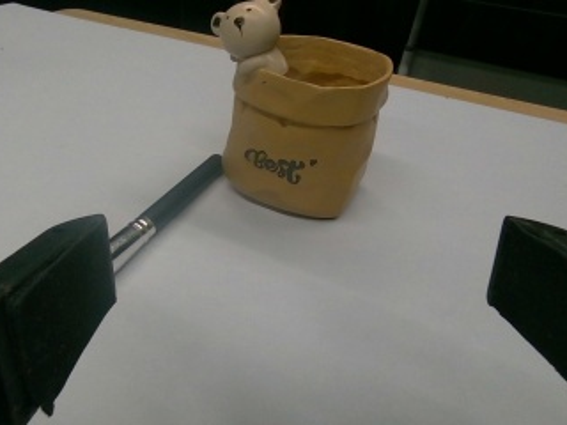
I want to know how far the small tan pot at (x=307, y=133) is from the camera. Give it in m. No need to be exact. 0.18
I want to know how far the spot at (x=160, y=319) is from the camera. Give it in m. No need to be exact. 0.16
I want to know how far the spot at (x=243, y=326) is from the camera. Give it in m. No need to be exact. 0.16
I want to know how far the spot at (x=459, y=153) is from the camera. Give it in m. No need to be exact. 0.29
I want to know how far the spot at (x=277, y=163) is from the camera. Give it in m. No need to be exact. 0.19
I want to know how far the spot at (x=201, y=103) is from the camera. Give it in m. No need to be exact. 0.32
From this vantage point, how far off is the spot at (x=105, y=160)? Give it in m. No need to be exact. 0.25
